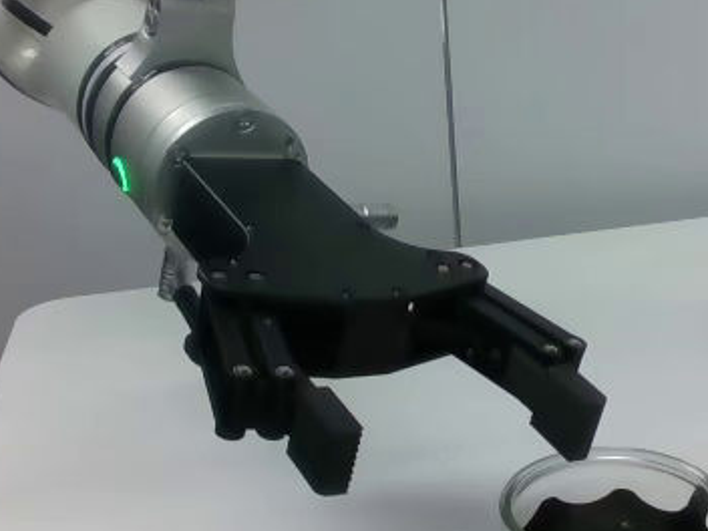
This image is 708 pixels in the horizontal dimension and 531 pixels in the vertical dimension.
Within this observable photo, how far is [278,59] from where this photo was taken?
2.741ft

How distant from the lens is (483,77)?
84.2cm

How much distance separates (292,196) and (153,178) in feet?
0.17

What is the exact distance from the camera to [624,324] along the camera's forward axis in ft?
2.16

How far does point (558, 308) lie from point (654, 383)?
106 mm

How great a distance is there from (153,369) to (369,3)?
1.006 feet

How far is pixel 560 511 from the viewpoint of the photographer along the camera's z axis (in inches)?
17.35

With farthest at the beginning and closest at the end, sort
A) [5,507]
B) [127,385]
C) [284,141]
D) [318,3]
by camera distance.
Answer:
[318,3] → [127,385] → [5,507] → [284,141]

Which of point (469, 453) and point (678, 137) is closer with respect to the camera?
point (469, 453)

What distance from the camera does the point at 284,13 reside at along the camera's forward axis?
2.702 feet

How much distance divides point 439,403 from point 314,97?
32.1 cm

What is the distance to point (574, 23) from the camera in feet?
2.72

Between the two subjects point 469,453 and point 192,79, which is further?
point 469,453

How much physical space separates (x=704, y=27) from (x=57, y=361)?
48.1 cm

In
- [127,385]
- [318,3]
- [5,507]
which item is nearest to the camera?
[5,507]

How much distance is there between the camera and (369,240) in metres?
0.38

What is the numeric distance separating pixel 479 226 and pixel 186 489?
0.40 meters

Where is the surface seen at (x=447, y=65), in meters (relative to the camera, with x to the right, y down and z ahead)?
(0.065, -0.139, 0.839)

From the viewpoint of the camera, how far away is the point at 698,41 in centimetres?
83.3

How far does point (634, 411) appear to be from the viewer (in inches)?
22.29

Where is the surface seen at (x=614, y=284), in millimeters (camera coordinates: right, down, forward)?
(152, 11, 711)

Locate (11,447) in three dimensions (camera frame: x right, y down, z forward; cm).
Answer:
(-16.5, 8.8, 59.6)

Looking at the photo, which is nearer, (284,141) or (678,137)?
(284,141)
